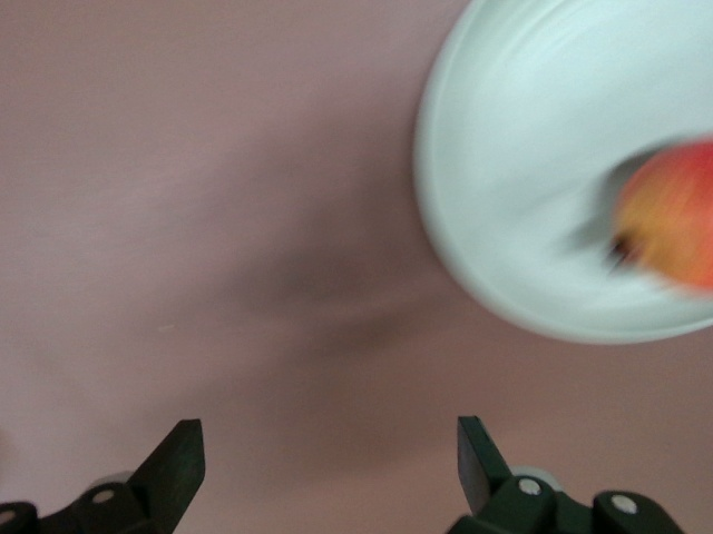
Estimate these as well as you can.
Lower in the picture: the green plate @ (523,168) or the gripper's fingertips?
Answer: In the picture, the gripper's fingertips appear lower than the green plate @ (523,168).
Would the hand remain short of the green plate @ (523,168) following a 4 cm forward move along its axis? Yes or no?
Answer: yes
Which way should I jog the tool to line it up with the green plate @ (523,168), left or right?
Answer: With respect to the fingers, the green plate @ (523,168) is located on the right.
